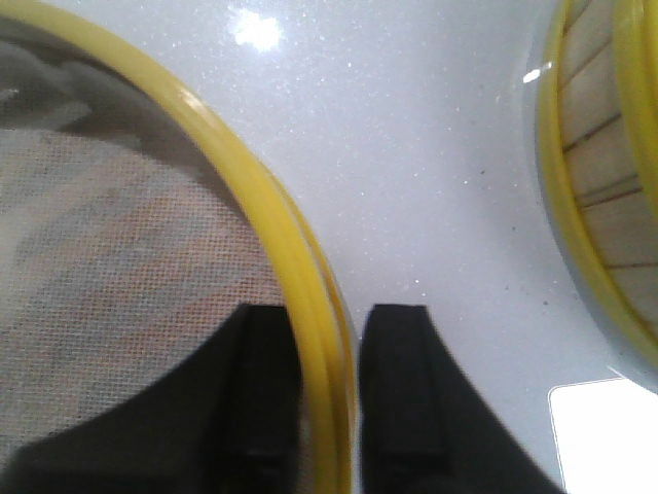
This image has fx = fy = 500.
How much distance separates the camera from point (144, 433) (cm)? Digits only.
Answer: 6.9
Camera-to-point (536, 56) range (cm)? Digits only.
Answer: 17.2
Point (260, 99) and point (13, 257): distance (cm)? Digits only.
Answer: 9.2
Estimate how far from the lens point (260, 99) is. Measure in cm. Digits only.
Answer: 17.7
